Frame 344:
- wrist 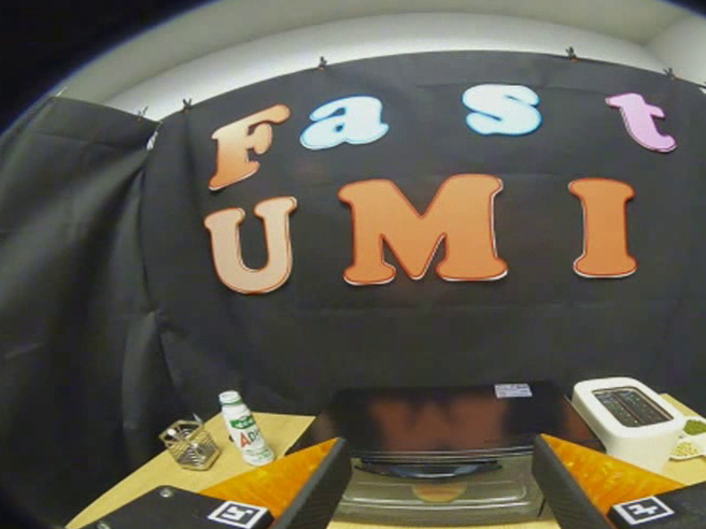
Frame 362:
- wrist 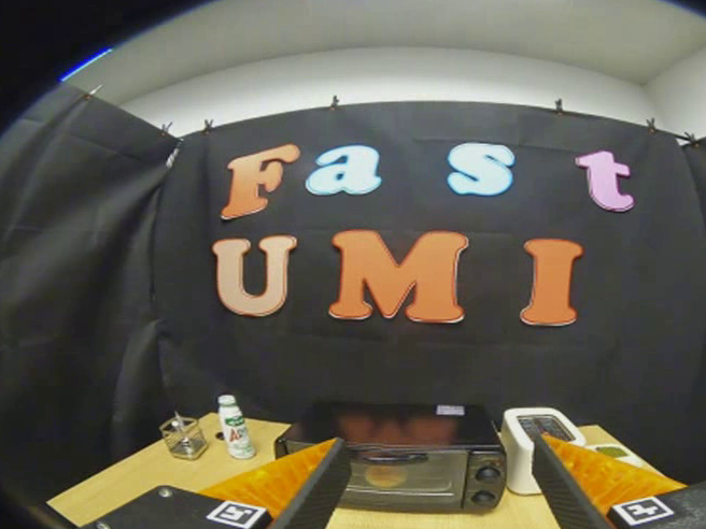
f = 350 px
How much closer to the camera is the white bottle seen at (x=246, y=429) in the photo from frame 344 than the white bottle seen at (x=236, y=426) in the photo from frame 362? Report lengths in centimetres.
10.9 cm.
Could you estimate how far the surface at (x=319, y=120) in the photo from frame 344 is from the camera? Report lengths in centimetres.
87.2 cm.
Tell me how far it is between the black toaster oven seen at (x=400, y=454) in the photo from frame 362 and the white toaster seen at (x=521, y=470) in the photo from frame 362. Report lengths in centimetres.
24.1 cm.
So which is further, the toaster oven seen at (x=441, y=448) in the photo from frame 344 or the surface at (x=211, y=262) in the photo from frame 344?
The surface at (x=211, y=262) in the photo from frame 344.
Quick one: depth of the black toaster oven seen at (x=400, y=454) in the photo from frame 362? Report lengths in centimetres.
42.0 cm.
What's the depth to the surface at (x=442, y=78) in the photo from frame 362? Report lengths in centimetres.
120.0 cm.
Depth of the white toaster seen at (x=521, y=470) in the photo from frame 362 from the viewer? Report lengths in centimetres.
44.8 cm.
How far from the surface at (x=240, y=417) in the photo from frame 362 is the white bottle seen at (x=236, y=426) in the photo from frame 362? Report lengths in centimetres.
2.7 cm.
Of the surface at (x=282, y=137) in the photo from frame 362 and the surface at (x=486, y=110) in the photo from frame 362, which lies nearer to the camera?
The surface at (x=486, y=110) in the photo from frame 362.
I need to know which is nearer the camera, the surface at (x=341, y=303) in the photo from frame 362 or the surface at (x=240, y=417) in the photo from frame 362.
The surface at (x=240, y=417) in the photo from frame 362.
